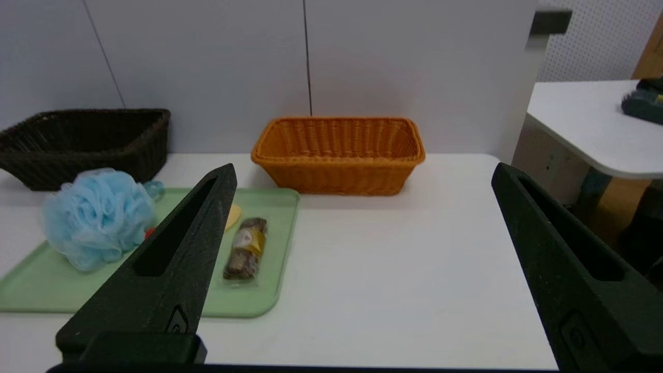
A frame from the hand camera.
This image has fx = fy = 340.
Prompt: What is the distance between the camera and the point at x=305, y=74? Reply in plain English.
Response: The distance from the camera to the point at x=305, y=74 is 660 mm.

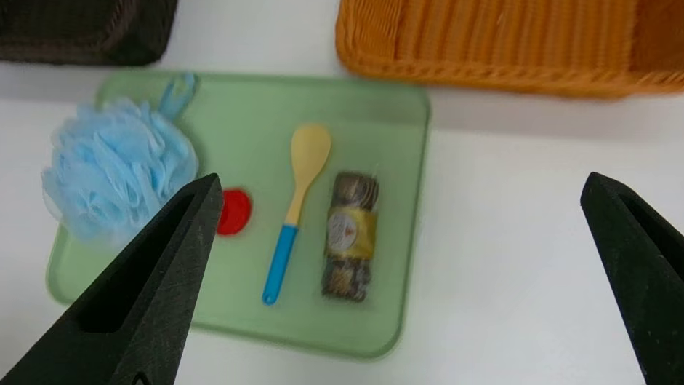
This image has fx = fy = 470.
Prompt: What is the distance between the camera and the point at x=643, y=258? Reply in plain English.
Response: The distance from the camera to the point at x=643, y=258 is 88 mm.

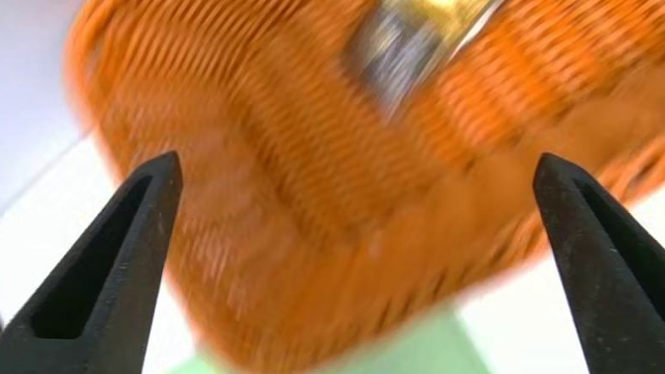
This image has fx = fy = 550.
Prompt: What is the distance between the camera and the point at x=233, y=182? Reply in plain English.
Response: The distance from the camera to the point at x=233, y=182 is 292 mm.

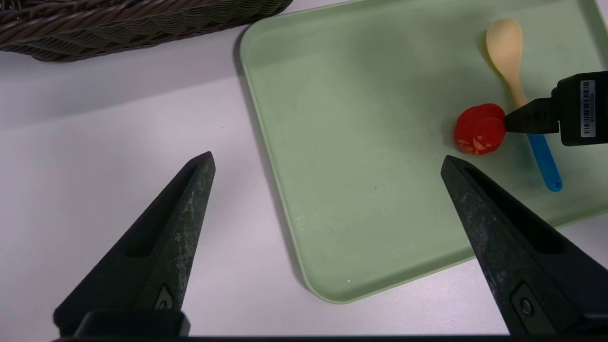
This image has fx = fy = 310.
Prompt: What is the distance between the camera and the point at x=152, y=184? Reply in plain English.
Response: The distance from the camera to the point at x=152, y=184 is 269 mm.

